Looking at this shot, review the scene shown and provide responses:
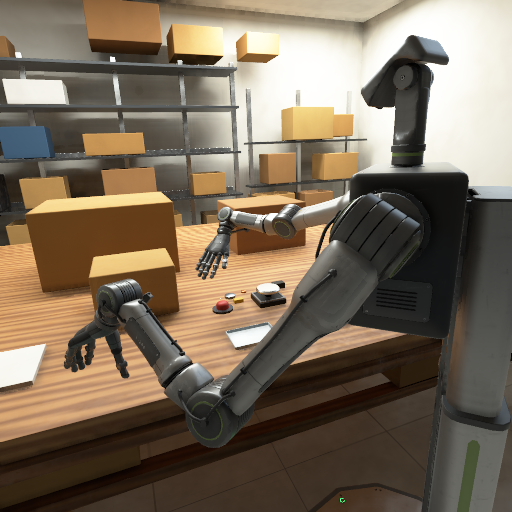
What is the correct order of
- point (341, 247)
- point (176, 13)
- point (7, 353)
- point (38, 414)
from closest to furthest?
1. point (341, 247)
2. point (38, 414)
3. point (7, 353)
4. point (176, 13)

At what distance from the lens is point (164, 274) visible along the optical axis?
1.495m

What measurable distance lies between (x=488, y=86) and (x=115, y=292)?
164.80 inches

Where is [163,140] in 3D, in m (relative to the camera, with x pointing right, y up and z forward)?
(-1.179, 1.472, 4.477)

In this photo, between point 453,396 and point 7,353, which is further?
point 7,353

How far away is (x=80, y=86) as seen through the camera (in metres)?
4.015

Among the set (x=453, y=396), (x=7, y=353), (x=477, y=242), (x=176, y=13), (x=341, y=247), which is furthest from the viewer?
(x=176, y=13)

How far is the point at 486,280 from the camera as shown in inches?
25.08

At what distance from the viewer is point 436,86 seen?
159.34 inches

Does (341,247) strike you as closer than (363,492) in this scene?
Yes

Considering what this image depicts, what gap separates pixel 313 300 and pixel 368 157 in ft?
17.334

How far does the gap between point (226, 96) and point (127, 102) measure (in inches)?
49.06

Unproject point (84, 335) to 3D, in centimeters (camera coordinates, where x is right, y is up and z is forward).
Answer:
(-39.3, -18.2, 80.6)

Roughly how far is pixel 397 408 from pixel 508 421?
1.497m

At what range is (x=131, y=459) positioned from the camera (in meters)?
1.361

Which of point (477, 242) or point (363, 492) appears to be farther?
point (363, 492)

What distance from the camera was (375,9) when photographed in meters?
4.559

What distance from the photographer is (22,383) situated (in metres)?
1.086

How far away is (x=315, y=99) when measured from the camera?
5.061m

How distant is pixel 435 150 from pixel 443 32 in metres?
1.249

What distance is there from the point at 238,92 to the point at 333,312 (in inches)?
185.94

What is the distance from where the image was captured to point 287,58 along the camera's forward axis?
4768 millimetres

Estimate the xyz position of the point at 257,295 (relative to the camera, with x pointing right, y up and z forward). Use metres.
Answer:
(0.007, -0.185, 1.647)
